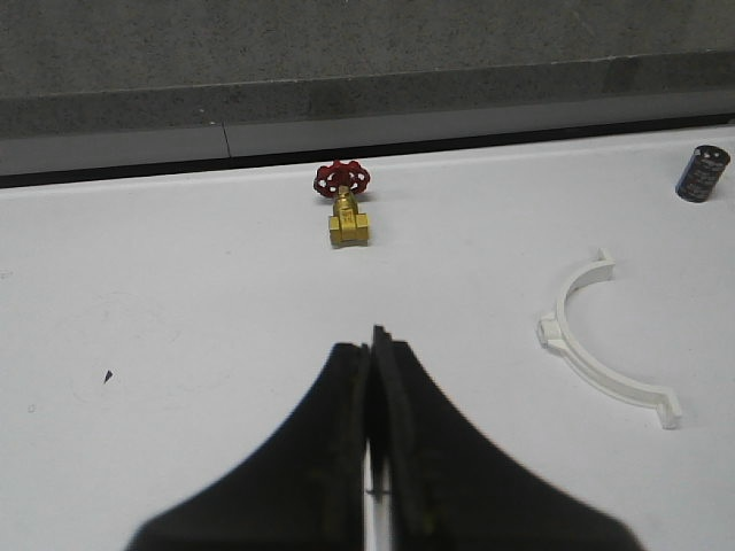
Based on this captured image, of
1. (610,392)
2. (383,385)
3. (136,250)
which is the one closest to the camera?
(383,385)

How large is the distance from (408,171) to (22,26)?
0.420m

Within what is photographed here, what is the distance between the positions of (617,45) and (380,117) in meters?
0.231

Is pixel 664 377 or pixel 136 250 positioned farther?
pixel 136 250

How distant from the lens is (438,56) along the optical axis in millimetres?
529

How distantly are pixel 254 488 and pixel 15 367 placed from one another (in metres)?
0.431

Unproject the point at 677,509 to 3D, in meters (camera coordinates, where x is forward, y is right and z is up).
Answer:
(0.341, 0.186, -0.156)

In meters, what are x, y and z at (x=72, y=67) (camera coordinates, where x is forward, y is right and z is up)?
(0.522, -0.272, 0.168)

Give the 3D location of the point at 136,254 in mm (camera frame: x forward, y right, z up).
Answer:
(493, -203, -4)

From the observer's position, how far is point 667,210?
521 millimetres

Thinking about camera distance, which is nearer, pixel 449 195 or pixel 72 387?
pixel 72 387

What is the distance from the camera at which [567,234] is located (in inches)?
19.78

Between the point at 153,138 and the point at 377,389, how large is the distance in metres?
0.499

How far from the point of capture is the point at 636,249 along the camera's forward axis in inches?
19.24

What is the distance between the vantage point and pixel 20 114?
0.500 m

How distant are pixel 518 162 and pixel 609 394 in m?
0.263

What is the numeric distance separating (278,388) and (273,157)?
26.7cm

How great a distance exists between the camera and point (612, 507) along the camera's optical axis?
13.52 inches

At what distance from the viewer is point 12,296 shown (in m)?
0.462

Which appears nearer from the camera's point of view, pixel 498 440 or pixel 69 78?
pixel 498 440

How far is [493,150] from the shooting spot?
0.587 metres

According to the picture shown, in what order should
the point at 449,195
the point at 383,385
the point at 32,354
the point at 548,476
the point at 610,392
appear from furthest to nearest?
the point at 449,195 > the point at 32,354 > the point at 610,392 > the point at 548,476 > the point at 383,385

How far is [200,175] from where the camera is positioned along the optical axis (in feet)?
1.862
